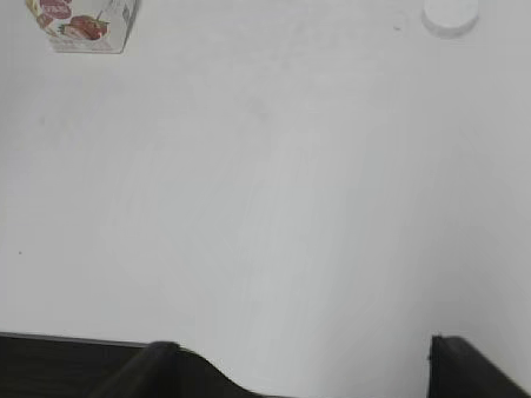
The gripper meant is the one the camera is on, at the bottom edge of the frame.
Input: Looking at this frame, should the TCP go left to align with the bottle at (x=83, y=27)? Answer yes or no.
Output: yes
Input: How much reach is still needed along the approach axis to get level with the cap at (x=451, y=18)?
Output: 342 mm
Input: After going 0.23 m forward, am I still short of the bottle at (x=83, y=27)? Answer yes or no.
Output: yes
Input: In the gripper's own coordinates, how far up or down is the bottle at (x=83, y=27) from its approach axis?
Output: 53 mm up
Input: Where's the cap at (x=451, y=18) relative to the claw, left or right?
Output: right
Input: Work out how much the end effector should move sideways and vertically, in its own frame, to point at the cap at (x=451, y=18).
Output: 110 mm right; 59 mm up
